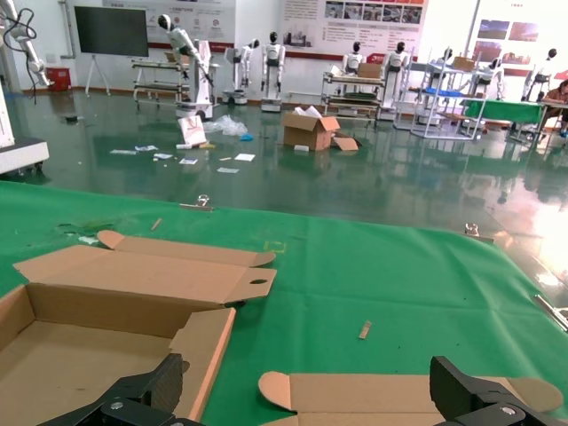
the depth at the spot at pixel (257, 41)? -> The depth is 5465 mm.
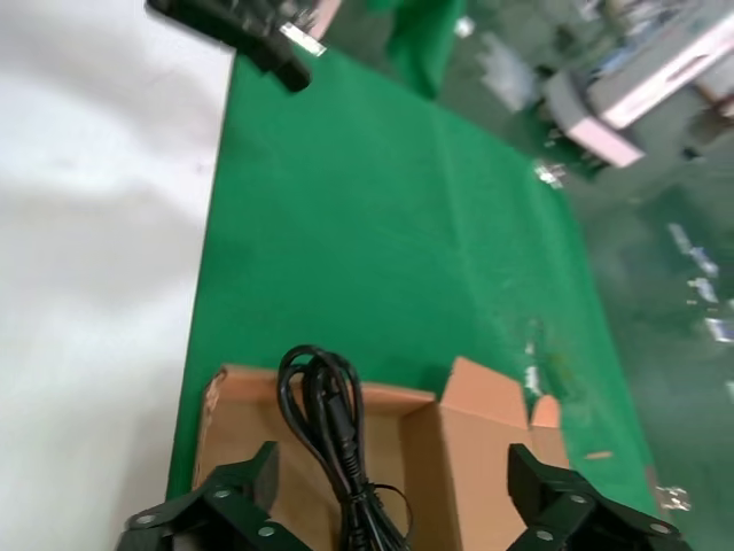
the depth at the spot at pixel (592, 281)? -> The depth is 707 mm.
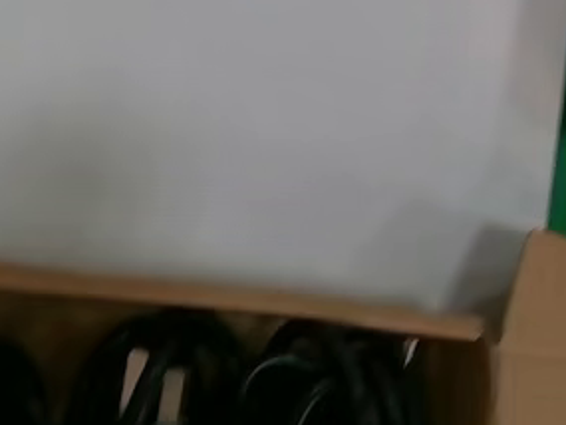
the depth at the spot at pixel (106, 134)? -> The depth is 291 mm.
